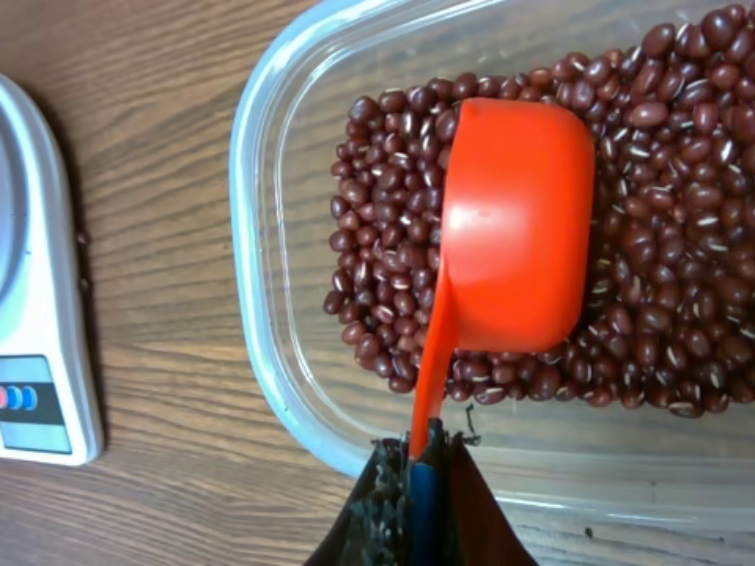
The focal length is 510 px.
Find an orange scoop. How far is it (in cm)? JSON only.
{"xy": [519, 194], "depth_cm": 10.7}
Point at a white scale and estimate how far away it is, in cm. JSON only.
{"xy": [16, 382], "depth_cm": 27.4}
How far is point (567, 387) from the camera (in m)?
0.13
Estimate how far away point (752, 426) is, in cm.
15.1
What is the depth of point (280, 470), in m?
0.23
